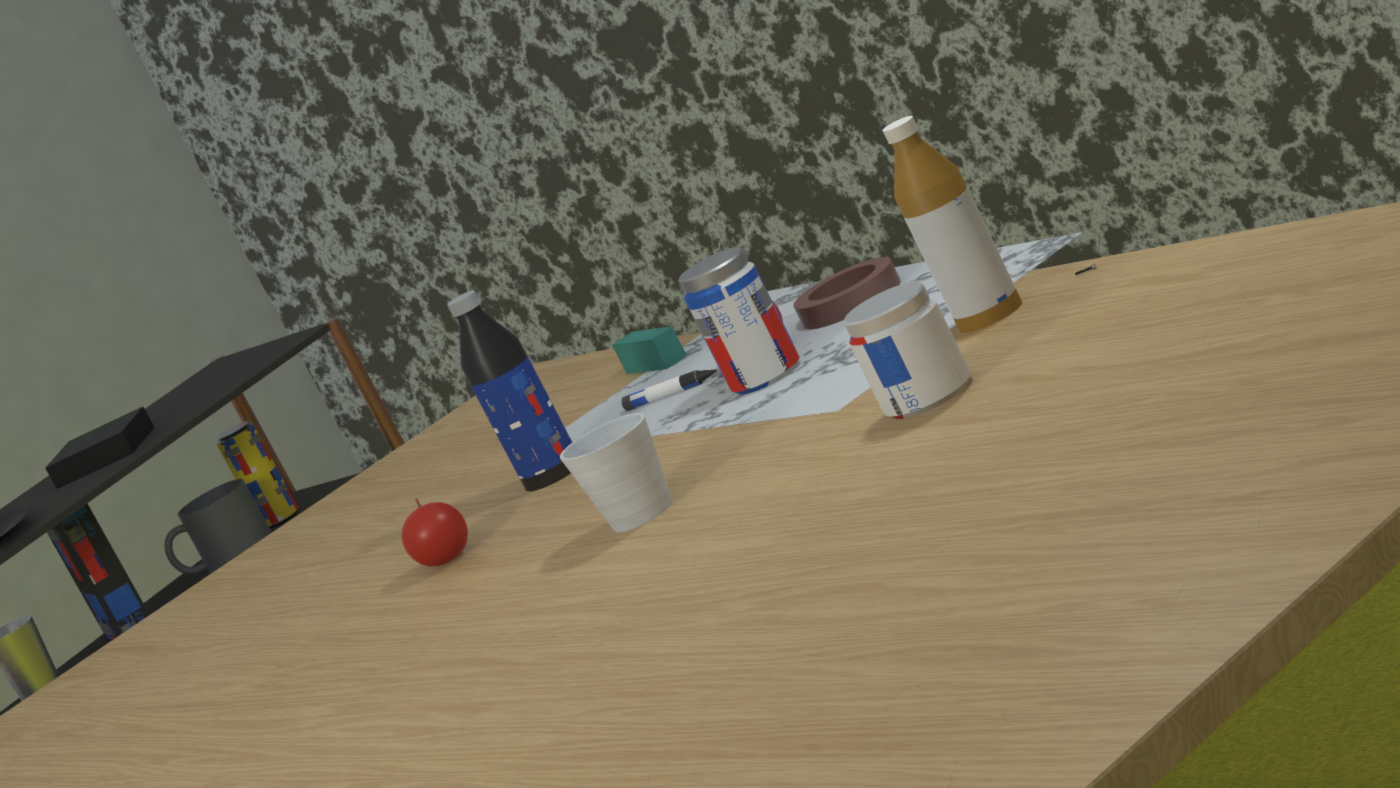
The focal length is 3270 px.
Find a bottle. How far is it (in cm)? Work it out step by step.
Position in the image: (949, 231)
Endpoints: (896, 121), (994, 323)
Size in pixels = √((994 - 896)² + (323 - 121)²) = 225 px
True size ≈ 20.4 cm
Distance = focal length · true size / size in pixels = 3270 · 20.4 / 225 = 296.5 cm
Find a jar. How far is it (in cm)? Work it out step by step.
Position in the image: (906, 350)
Endpoints: (878, 294), (935, 407)
Size in pixels = √((935 - 878)² + (407 - 294)²) = 127 px
True size ≈ 11.1 cm
Distance = focal length · true size / size in pixels = 3270 · 11.1 / 127 = 285.8 cm
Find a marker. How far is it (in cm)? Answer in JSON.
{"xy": [665, 389], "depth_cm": 331.1}
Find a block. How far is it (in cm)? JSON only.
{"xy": [649, 350], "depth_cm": 344.7}
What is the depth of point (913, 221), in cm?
297.0
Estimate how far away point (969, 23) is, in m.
5.76
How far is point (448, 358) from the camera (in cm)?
687.3
